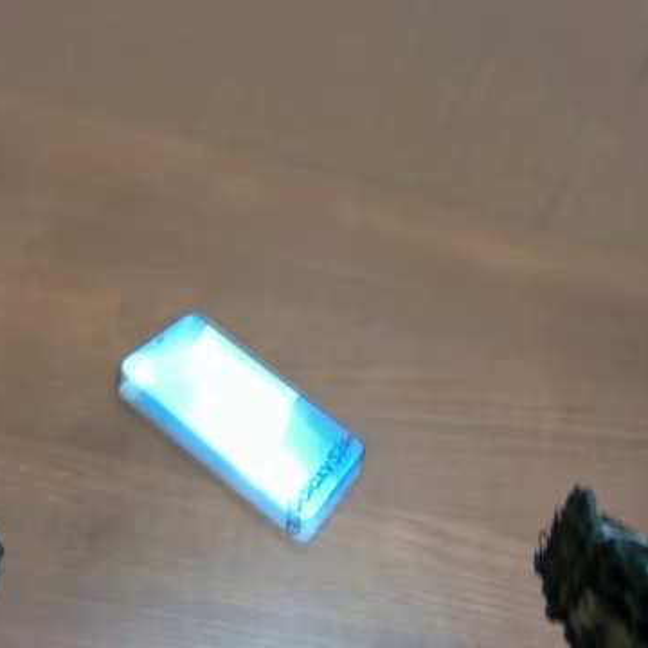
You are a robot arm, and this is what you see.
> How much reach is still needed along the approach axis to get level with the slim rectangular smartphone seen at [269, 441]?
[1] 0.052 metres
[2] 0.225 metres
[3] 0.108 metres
[2]
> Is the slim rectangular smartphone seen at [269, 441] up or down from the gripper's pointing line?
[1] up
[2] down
[2]
